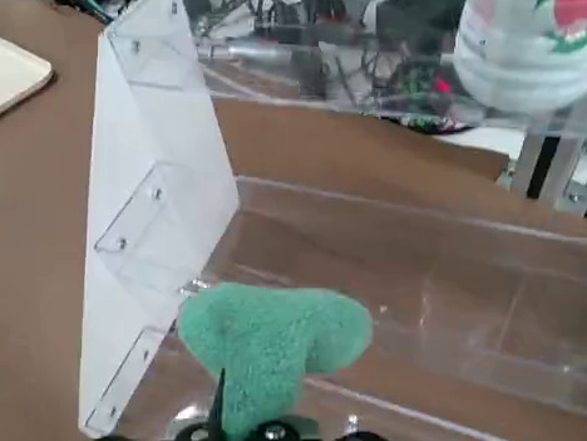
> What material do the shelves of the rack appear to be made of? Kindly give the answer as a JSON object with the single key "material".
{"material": "clear plastic"}
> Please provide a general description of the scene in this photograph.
A soft green cloth is held up by the gripper at the bottom of the view, in front of a clear, tiered rack with a white side panel. The rack stands on a brown surface, and a white container with red and green markings sits on its upper tier. Behind the rack there is a clutter of dark cables and equipment.
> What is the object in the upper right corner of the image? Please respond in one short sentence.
It is a white container with red and green markings.
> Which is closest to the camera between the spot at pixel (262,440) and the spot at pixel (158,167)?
spot at pixel (262,440)
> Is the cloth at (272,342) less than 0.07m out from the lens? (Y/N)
N
